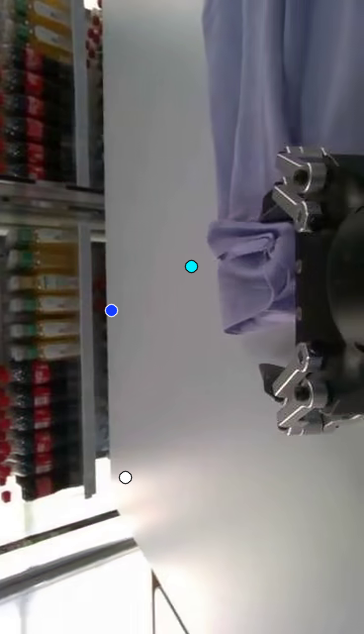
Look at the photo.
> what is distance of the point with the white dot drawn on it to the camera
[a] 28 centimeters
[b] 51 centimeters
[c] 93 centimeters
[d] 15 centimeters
[b]
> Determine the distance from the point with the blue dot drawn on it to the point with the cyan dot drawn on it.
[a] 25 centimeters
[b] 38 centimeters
[a]
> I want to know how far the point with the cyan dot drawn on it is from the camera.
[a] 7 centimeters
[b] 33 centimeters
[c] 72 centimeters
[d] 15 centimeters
[b]
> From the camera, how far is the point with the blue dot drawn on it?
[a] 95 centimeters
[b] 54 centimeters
[b]
